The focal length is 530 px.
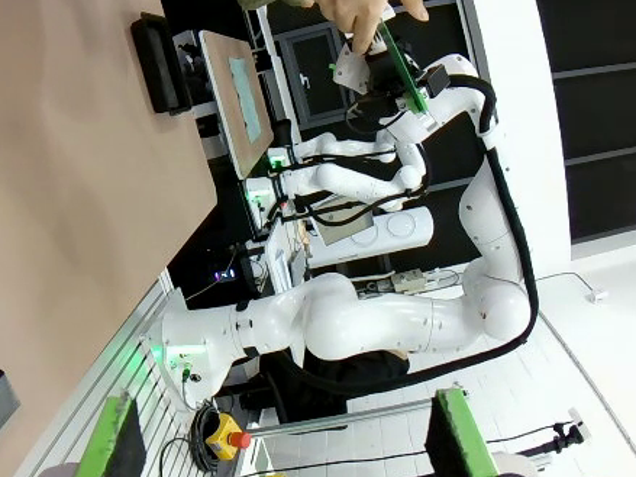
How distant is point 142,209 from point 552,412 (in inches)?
132.87

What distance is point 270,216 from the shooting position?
223.0 cm

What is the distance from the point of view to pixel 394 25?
4484 mm

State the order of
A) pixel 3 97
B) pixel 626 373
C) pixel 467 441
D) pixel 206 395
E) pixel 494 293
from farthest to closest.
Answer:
pixel 626 373
pixel 206 395
pixel 494 293
pixel 3 97
pixel 467 441

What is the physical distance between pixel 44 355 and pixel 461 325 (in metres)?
0.79

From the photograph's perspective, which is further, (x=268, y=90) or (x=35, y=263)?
(x=268, y=90)

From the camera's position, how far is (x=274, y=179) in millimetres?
2172

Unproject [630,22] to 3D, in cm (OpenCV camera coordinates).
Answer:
(317.6, -218.8, 434.1)

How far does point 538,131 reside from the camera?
462.0cm

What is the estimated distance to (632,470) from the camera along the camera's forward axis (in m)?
2.52

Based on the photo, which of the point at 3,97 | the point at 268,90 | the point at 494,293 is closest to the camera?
the point at 3,97

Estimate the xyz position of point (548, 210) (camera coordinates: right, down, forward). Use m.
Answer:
(2.283, -0.284, 4.868)

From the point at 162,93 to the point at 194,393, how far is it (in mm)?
592

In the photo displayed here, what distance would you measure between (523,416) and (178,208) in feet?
10.51

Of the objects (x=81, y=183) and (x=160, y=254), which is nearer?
(x=81, y=183)

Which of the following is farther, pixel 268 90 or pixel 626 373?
pixel 268 90

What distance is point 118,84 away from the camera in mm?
711

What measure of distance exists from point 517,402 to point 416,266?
2.18 metres

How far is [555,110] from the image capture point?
179.36 inches

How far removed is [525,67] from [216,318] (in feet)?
14.35

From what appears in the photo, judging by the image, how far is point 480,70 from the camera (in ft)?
14.90

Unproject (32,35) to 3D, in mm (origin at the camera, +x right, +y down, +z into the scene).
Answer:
(-313, -229, 493)

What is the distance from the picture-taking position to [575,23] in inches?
172.50
